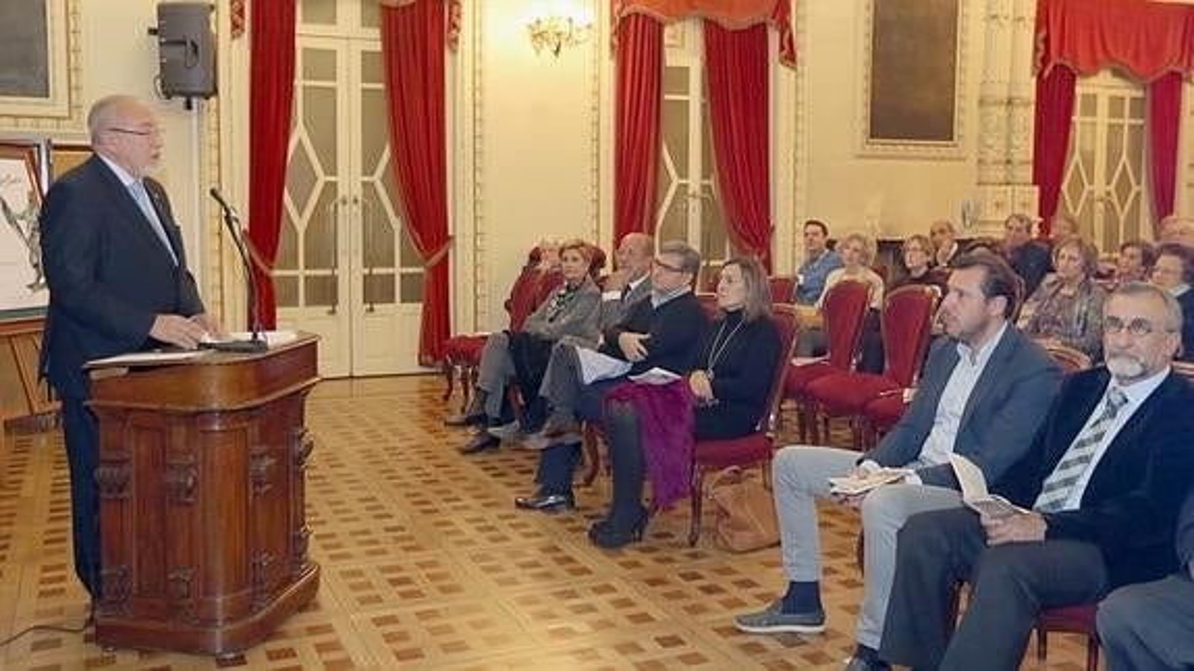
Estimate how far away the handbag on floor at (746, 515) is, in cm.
519.9
